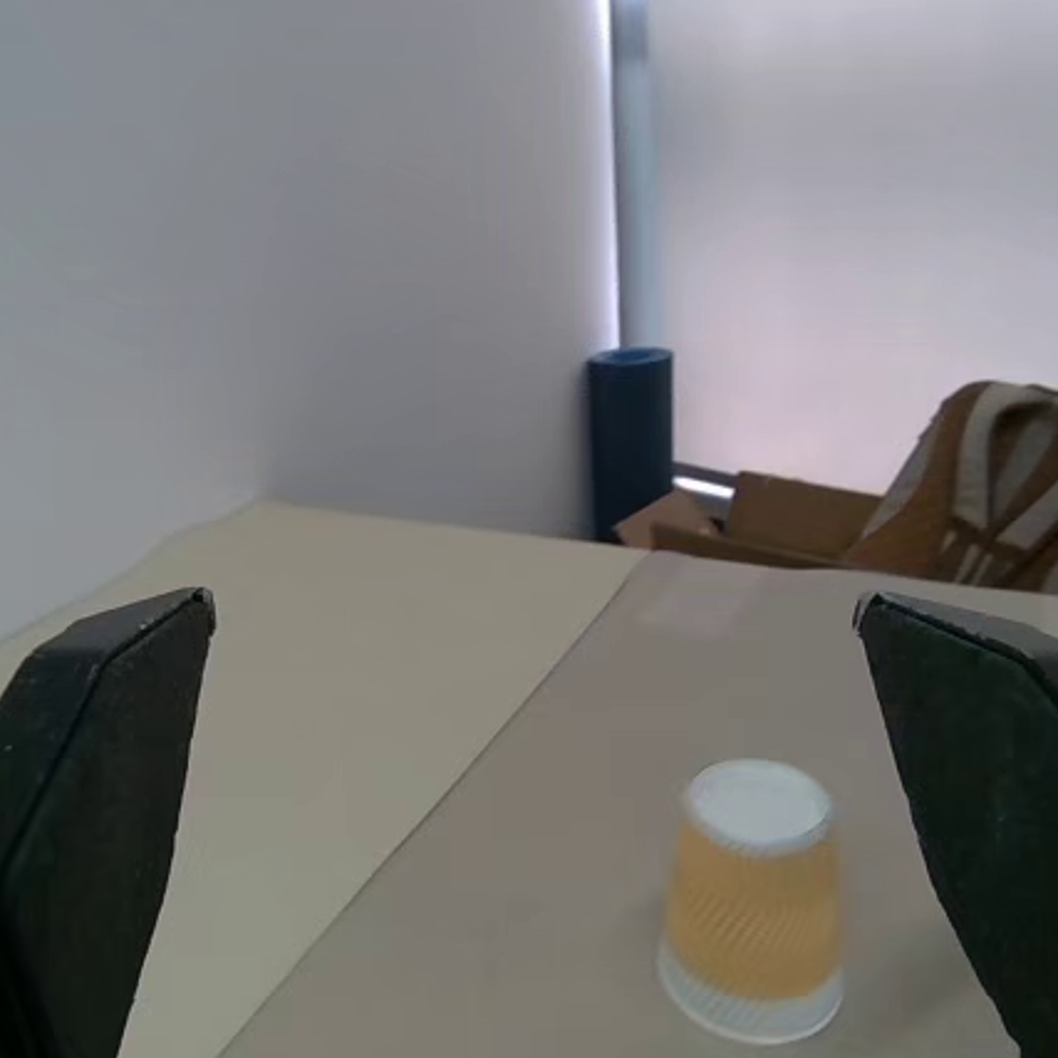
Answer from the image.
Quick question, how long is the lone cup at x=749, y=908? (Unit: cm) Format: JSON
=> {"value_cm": 10.2}
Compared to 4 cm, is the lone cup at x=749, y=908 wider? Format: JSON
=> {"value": true}
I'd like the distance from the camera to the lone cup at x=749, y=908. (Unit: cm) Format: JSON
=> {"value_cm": 35.3}
